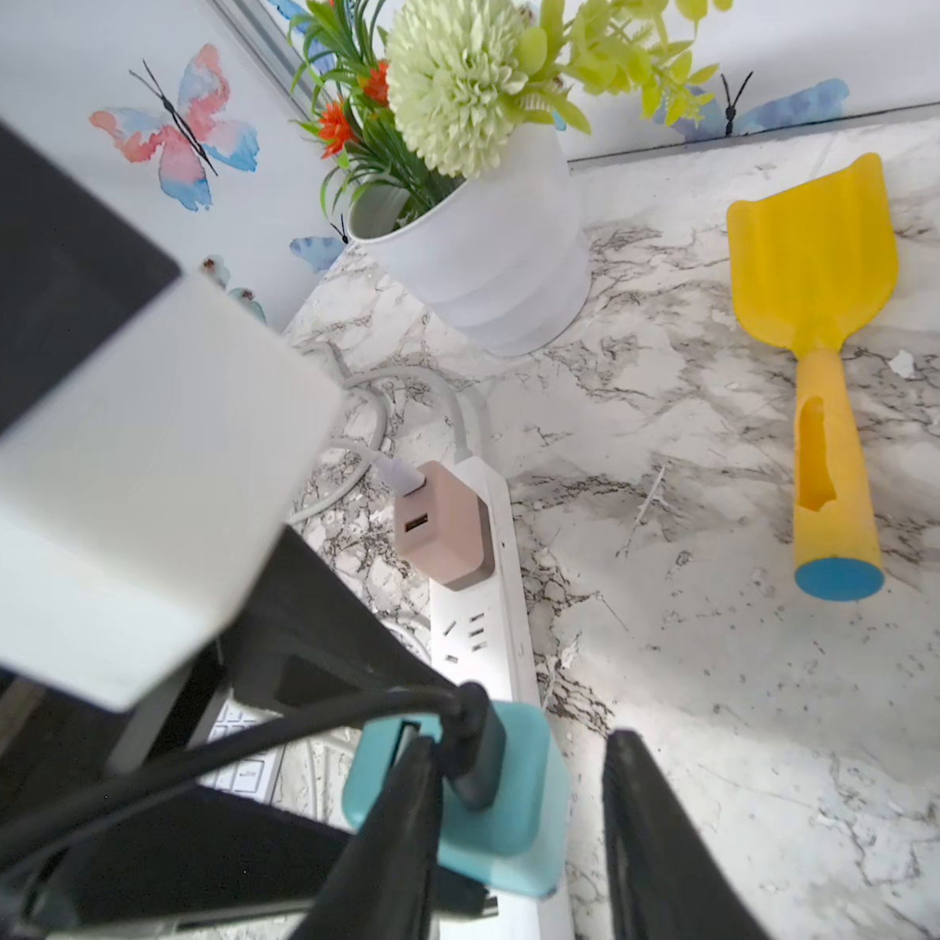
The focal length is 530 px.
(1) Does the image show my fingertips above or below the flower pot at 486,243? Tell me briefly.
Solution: In the image, the fingertips are below the flower pot at 486,243.
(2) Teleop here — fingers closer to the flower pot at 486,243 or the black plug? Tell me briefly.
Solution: closer: the black plug
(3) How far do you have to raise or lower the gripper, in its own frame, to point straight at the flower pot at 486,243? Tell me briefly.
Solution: It's 6.3 cm up.
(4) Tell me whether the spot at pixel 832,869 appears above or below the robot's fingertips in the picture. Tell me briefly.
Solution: The spot at pixel 832,869 appears below the robot's fingertips in the picture.
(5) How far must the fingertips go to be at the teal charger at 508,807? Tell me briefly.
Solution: It's 1.0 cm.
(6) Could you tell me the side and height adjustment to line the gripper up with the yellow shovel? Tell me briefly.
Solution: Jog 14.0 cm to the right and 3.4 cm up.
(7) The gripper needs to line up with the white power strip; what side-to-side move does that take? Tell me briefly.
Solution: Roughly 1.6 cm to the left.
